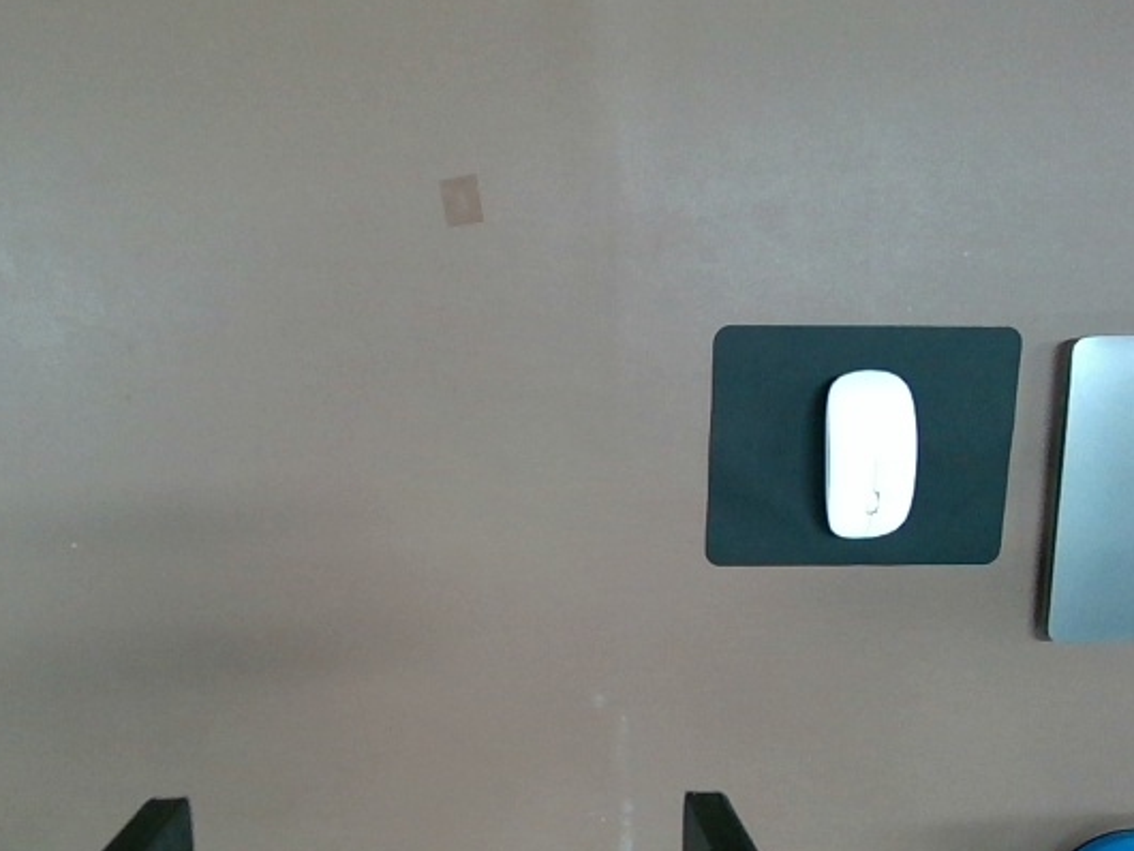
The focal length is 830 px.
Estimate the physical length of the mouse from the picture. Answer: The longest visible dimension of the mouse is 4.3 in.
Am I right that the mouse is wider than 5 in? Answer: No.
